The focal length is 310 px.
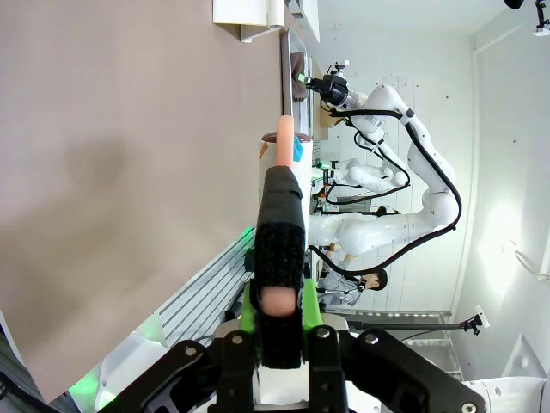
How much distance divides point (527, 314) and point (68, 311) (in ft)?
10.725

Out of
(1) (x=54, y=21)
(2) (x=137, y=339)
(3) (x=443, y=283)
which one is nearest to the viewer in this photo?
(1) (x=54, y=21)

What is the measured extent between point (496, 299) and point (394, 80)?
3130 mm

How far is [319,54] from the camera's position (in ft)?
13.084

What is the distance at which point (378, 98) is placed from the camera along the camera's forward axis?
2.832ft

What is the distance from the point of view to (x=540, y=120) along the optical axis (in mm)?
2085

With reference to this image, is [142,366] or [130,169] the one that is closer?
[130,169]

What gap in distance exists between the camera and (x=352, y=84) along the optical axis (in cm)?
399.7

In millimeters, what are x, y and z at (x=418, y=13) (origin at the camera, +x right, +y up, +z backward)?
(1748, 2652, -3041)

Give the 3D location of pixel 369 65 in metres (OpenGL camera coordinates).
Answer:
(1.233, 2.197, -3.863)

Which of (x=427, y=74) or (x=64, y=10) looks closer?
(x=64, y=10)

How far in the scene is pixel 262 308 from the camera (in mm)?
116

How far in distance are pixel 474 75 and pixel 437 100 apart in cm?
71.2

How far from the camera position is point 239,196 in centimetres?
54.8

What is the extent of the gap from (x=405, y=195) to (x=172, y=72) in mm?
4202

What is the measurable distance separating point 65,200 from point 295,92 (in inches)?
32.09

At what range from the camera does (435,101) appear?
12.308ft

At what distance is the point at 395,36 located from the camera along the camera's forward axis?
363.2 cm

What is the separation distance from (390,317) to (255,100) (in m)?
4.646

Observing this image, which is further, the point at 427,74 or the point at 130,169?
the point at 427,74

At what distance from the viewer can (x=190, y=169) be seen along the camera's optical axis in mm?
373

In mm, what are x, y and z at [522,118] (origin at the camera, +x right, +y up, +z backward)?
(2504, 1084, -2411)

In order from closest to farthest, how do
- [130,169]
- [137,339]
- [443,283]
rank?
[130,169] → [137,339] → [443,283]
